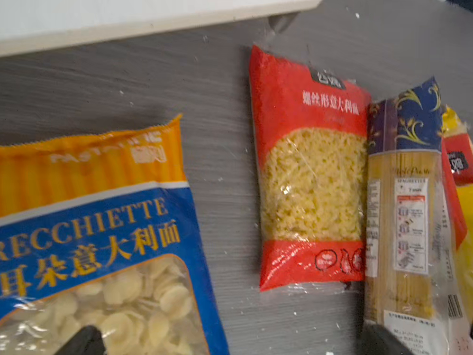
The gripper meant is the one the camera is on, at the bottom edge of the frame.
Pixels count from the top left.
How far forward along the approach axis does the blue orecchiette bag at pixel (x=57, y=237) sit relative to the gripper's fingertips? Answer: ~87 mm.
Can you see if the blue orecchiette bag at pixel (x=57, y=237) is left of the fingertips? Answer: Yes.
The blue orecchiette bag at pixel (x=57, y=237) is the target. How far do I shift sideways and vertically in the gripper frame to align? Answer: Left 99 mm and down 32 mm.
